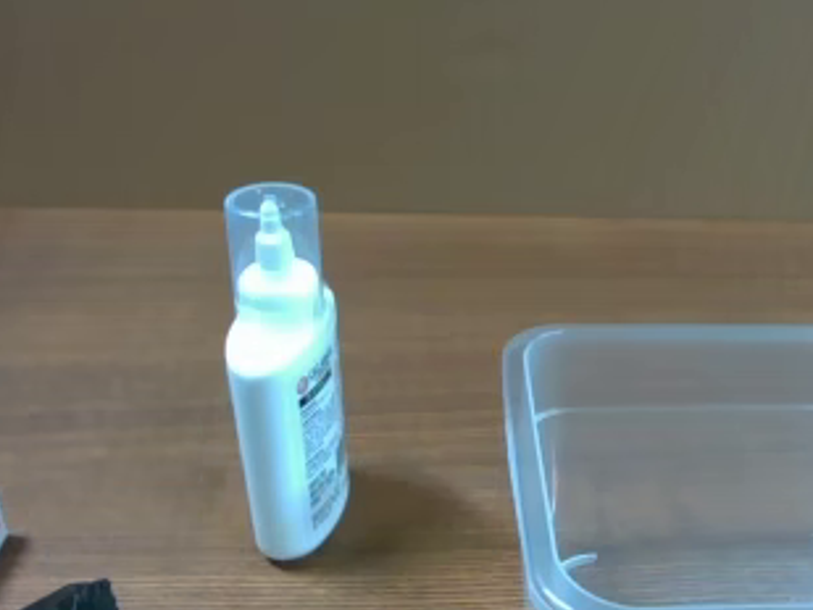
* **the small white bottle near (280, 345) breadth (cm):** 4
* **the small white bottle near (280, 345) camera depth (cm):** 28
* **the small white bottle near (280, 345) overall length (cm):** 14
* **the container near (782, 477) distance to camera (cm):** 34
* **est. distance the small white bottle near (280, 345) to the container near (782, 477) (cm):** 20
